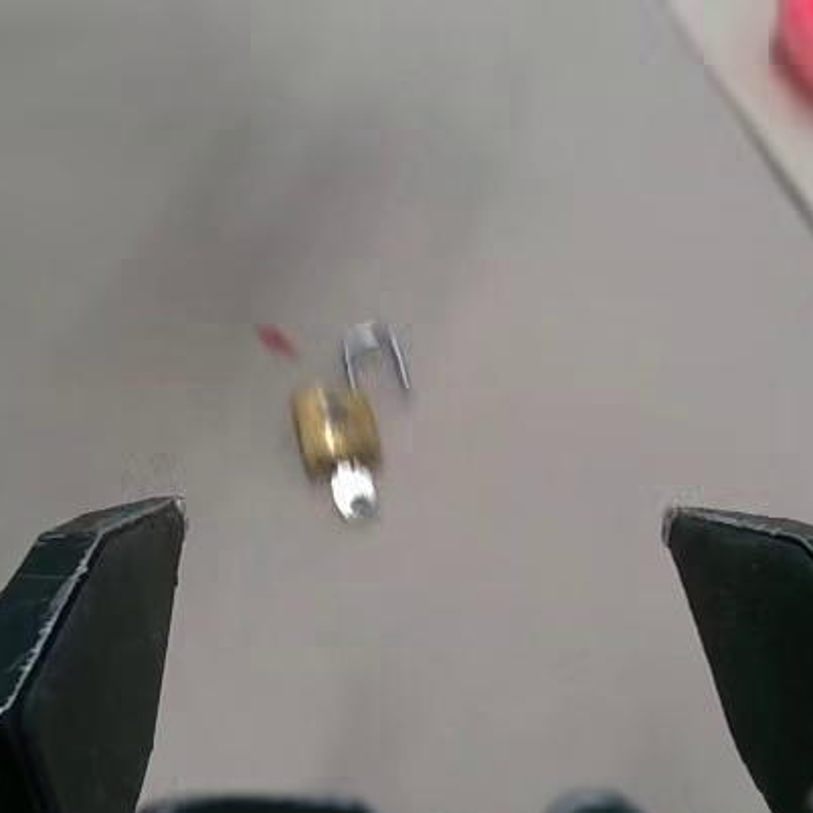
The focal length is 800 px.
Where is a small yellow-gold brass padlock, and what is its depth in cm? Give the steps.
Position in the image: (336, 433)
Edge pixels: (298, 435), (376, 422)
Size in pixels = sqrt((376 - 298)^2 + (435 - 422)^2) = 79 px
Actual size: about 2.5 cm
Depth = focal length * actual size / size in pixels = 800 * 2.5 / 79 = 25.3 cm
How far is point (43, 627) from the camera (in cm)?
6.4
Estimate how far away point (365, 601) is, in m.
0.22
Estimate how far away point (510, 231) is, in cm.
30.0
